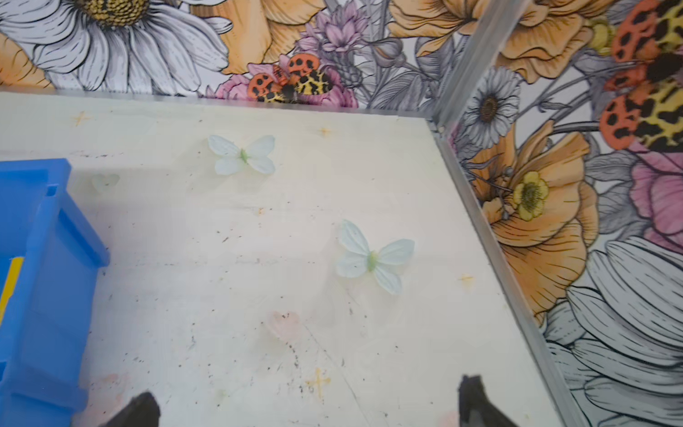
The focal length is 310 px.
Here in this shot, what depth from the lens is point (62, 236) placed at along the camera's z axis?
235 mm

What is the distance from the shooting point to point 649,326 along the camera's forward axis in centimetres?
31.6

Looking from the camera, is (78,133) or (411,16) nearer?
(78,133)

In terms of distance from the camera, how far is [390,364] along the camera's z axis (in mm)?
315

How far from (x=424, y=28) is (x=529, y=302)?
16.60 inches

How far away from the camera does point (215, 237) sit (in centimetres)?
35.1

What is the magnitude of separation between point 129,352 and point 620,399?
49.1 cm

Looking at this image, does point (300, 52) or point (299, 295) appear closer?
point (299, 295)

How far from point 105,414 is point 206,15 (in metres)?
0.490

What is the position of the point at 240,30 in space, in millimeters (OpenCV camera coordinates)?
(-161, -266, 477)

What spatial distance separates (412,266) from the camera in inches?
15.46

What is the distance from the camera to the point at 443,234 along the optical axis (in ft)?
1.427

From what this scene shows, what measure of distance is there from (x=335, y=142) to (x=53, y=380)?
420 mm

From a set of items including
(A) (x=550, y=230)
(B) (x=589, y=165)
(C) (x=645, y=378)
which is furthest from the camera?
(A) (x=550, y=230)

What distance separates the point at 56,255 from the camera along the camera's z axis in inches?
8.78

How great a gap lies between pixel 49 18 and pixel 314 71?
39.9cm

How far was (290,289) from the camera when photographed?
33.6 centimetres

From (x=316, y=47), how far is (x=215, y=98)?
18.4 cm

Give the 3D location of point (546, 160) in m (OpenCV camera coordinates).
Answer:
(0.265, -0.063, 0.437)

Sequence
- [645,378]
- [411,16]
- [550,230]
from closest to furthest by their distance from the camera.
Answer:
[645,378]
[550,230]
[411,16]

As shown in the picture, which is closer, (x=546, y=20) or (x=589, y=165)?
(x=589, y=165)

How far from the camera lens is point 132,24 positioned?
17.47 inches

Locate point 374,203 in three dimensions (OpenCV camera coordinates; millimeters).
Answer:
(44, -11, 440)
